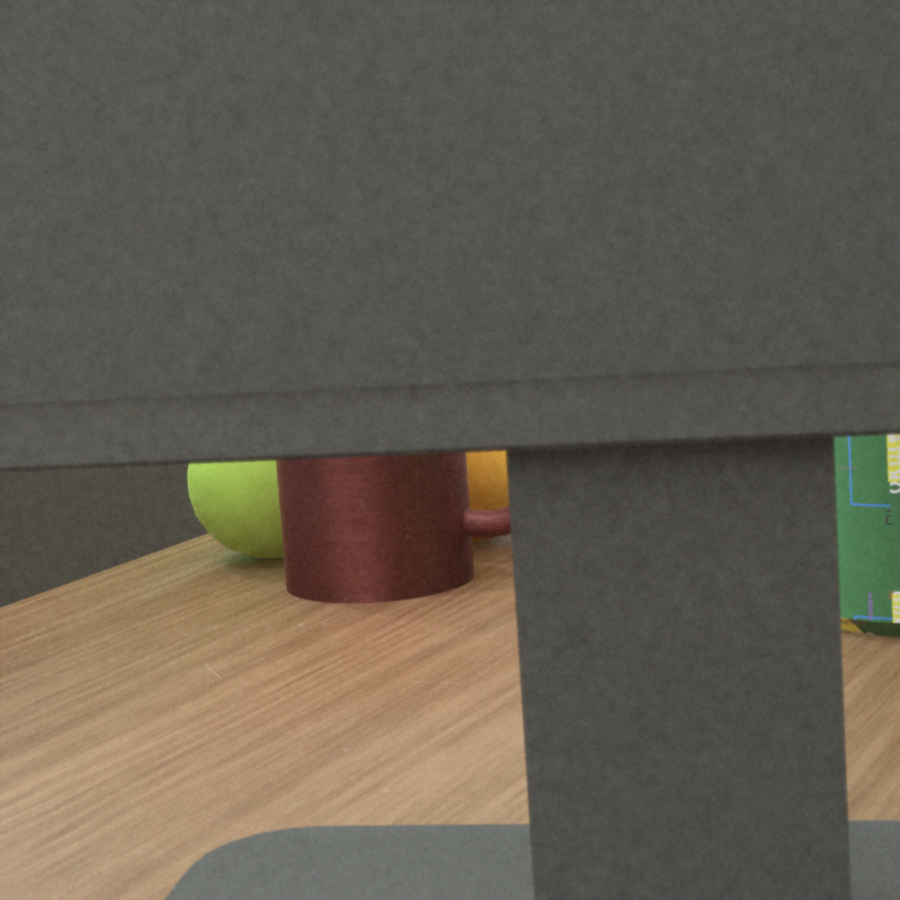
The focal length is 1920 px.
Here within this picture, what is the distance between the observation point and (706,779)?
0.331m

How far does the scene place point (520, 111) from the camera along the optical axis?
0.307 m

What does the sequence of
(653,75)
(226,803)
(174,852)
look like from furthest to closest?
1. (226,803)
2. (174,852)
3. (653,75)

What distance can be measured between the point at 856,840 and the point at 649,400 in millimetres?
133

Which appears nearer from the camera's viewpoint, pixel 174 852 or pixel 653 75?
pixel 653 75

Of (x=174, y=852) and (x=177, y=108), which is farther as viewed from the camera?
(x=174, y=852)

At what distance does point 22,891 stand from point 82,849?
0.026 metres

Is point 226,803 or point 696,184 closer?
point 696,184

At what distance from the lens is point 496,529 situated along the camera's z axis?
69.2 centimetres

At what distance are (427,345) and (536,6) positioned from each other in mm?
57

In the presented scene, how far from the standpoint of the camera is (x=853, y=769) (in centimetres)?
46.9

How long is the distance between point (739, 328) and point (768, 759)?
7.6 cm

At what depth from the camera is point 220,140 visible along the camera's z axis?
31.5 cm

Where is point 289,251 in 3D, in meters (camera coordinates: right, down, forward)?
(-0.027, -0.033, 0.317)

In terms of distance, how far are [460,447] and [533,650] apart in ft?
0.130

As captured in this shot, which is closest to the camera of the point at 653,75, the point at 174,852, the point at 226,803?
the point at 653,75

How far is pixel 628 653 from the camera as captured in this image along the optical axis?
12.96 inches

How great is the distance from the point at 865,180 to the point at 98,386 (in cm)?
13.1

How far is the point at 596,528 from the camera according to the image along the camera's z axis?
12.85 inches

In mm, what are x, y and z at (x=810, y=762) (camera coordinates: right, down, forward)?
(62, 53, 327)

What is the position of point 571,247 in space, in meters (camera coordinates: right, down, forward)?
(0.020, -0.033, 0.309)

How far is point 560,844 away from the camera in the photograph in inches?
13.26

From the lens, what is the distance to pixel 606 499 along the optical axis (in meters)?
0.325
